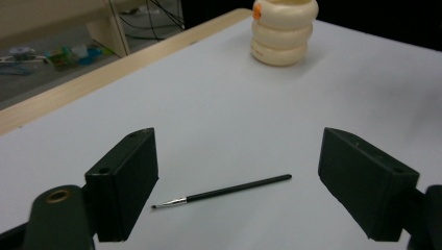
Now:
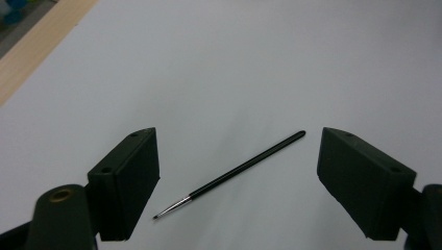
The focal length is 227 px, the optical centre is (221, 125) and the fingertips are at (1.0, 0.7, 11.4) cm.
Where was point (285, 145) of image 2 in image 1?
[274, 181]
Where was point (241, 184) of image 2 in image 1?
[234, 201]
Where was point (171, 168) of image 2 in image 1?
[171, 176]
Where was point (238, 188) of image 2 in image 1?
[232, 203]
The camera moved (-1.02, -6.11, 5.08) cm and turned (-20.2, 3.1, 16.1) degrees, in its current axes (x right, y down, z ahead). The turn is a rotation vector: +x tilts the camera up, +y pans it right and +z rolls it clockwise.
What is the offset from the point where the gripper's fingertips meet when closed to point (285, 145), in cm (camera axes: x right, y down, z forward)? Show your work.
In image 1: (274, 181)
Lens distortion: small
With the camera's turn undone = (274, 181) rotated by (20.2, -3.1, -16.1) degrees = (263, 86)
Parallax in y = 86 - 145 = -59 px
Pixels from centre = 86 - 125 = -39 px
Depth = (focal length * move down - pixels from centre * move ahead) / parallax = (227 * (-6.11) - (-39) * 5.08) / (-59) = (-1386.97 - (-198.12)) / (-59) = -1188.85 / (-59) = 20.1 cm
Right of the camera = (x - centre x) * depth / focal length = (285 - 221) * 20.1 / 227 = 5.7 cm
Down from the camera = (y - centre y) * depth / focal length = (145 - 125) * 20.1 / 227 = 1.8 cm
Offset = (right, down, depth) - fingertips = (5.7, 1.8, 20.1) - (1.0, 0.7, 11.4) = (4.7, 1.1, 8.7) cm
Between the fingers? no
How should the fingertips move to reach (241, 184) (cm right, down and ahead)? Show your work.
In image 1: (234, 201)
Lens distortion: small
With the camera's turn undone = (234, 201) rotated by (20.2, -3.1, -16.1) degrees = (230, 115)
Parallax in y = 115 - 184 = -69 px
Pixels from centre = 115 - 125 = -10 px
Depth = (focal length * move down - pixels from centre * move ahead) / parallax = (227 * (-6.11) - (-10) * 5.08) / (-69) = (-1386.97 - (-50.8)) / (-69) = -1336.17 / (-69) = 19.4 cm
Right of the camera = (x - centre x) * depth / focal length = (241 - 221) * 19.4 / 227 = 1.7 cm
Down from the camera = (y - centre y) * depth / focal length = (184 - 125) * 19.4 / 227 = 5.0 cm
Offset = (right, down, depth) - fingertips = (1.7, 5.0, 19.4) - (1.0, 0.7, 11.4) = (0.7, 4.3, 8.0) cm
Between the fingers? no
